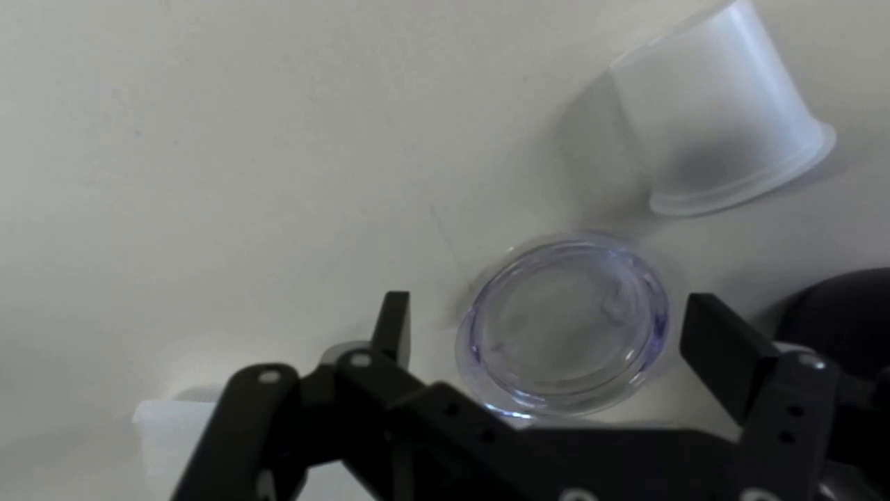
What's the actual width across the lid at (x=564, y=328)?
0.082 m
depth from camera for the lid at (x=564, y=328)
0.203 m
